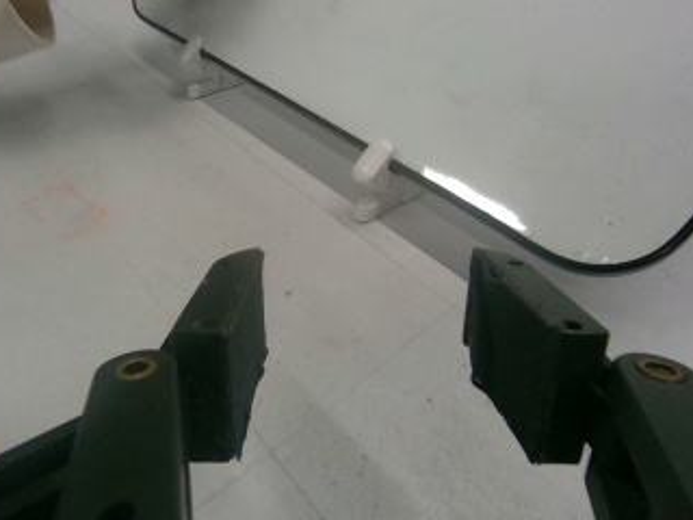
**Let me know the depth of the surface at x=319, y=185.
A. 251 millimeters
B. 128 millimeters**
A. 251 millimeters

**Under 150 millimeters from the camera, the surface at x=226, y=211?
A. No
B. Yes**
A. No

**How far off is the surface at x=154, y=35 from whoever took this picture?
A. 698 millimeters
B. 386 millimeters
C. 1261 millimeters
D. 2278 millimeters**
B. 386 millimeters

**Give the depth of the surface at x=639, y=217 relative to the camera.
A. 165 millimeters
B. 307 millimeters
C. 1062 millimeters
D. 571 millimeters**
A. 165 millimeters

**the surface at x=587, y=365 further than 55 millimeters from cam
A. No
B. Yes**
B. Yes

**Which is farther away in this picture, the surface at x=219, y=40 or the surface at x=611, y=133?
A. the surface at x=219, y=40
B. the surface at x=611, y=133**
A. the surface at x=219, y=40

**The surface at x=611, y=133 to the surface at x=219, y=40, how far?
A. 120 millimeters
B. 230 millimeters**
B. 230 millimeters

